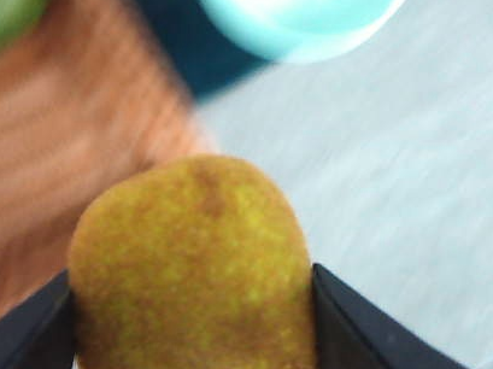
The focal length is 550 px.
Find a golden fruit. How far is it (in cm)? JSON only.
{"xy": [198, 300], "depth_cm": 10.6}
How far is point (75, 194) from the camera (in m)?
0.35
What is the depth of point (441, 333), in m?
0.37
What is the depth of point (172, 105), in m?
0.29
